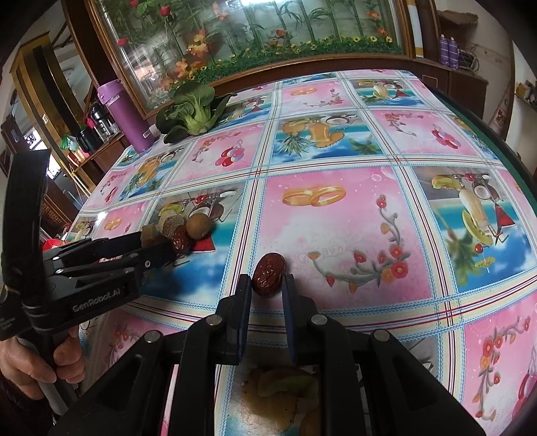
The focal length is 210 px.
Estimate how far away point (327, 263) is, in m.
0.129
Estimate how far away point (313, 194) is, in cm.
16.9
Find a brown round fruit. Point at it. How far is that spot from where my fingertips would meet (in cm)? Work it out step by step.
Where the fingertips would meet: at (268, 283), depth ≈ 12.9 cm
Brown round fruit: at (200, 224), depth ≈ 16.6 cm
Ahead = object depth − fingertip depth = 16.6 − 12.9 = 3.7 cm
Right of the fingertips ≈ -5.6 cm
Down from the fingertips ≈ -3.8 cm
Distance = √(ahead² + right² + down²) = √(3.7² + (-5.6)² + (-3.8)²) = 7.7 cm
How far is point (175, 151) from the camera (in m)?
0.332
